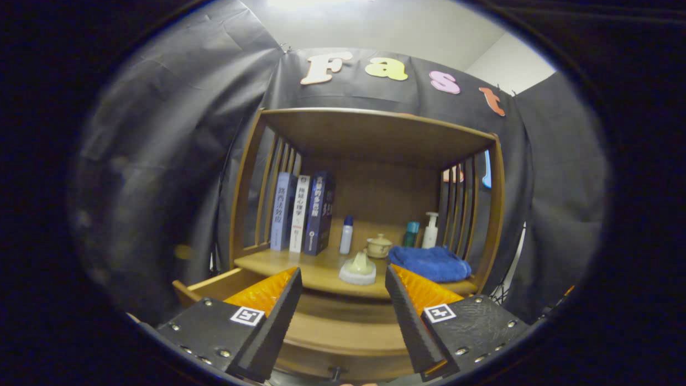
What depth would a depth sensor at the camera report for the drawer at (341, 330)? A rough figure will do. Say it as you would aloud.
Two hundred seventy-two millimetres
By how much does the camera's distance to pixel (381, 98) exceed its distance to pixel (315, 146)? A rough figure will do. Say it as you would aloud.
One hundred seventy-three millimetres
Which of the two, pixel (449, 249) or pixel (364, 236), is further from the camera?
Pixel (364, 236)
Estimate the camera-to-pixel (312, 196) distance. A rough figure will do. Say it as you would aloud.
Five hundred twenty-eight millimetres
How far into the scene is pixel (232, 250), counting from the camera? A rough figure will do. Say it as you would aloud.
Three hundred twenty-four millimetres
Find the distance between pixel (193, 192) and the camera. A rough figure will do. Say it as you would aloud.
Five hundred thirty-one millimetres
